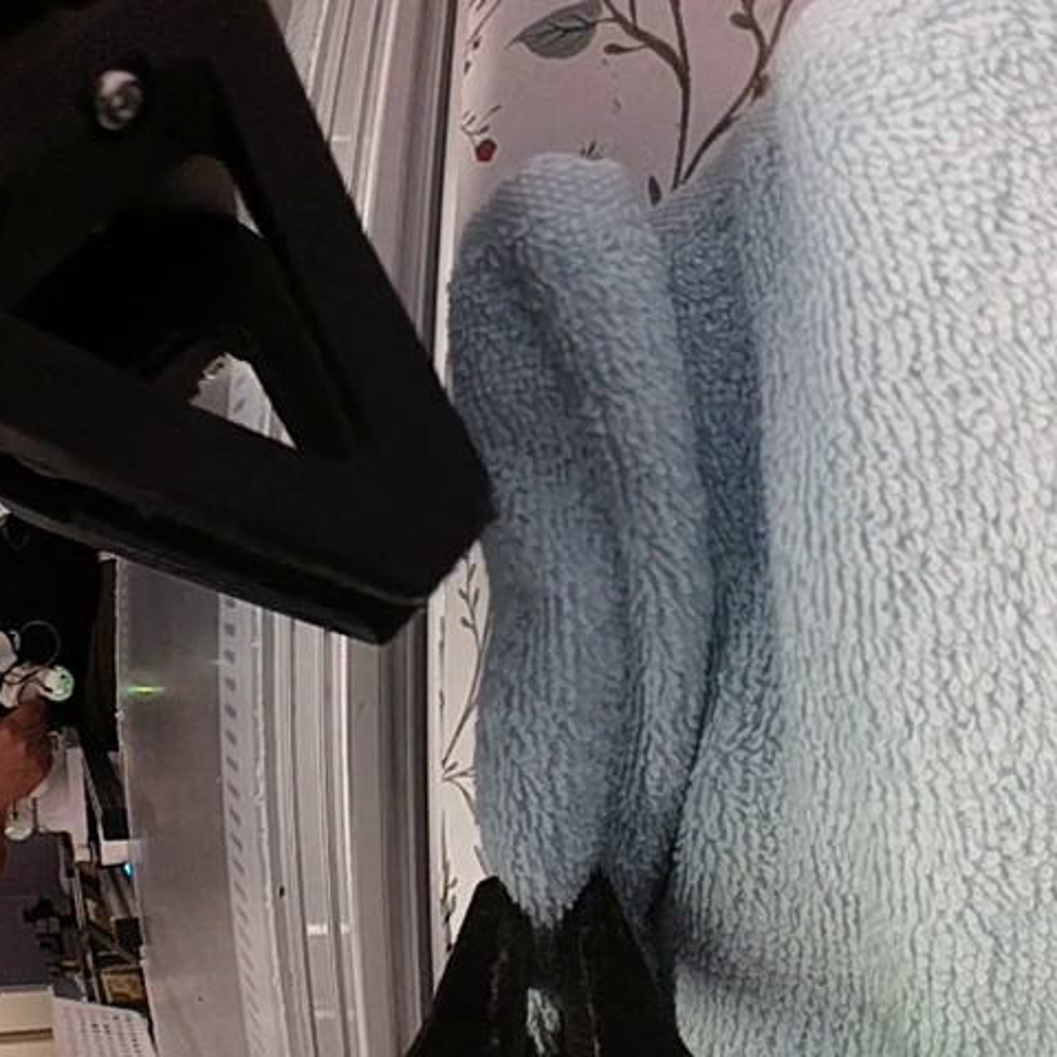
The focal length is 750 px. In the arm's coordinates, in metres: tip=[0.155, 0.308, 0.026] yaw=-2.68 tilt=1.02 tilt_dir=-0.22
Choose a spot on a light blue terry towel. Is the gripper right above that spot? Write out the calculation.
Light blue terry towel: at (857, 430)
Where the gripper would land: (609, 887)
Error right in the picture ≈ 0.044 m
Error up in the picture ≈ 0.057 m
Picture right, in the arm's axes = (cos(yaw), sin(yaw)) = (cos(-2.68), sin(-2.68)) = (-0.895, -0.445)
Picture up, in the arm's axes = (-sin(yaw), cos(yaw)) = (0.445, -0.895)
Move = error right * picture right + error up * picture up = 0.044 * (-0.895, -0.445) + 0.057 * (0.445, -0.895) = (-0.014, -0.071) m
Goal = tip + move = (0.155, 0.308) + (-0.014, -0.071) = (0.141, 0.237) m
Distance to move = sqrt((-0.014)^2 + (-0.071)^2) = 0.072 m
Lined up (within 0.02 m)? 0.072 >= 0.02, so no
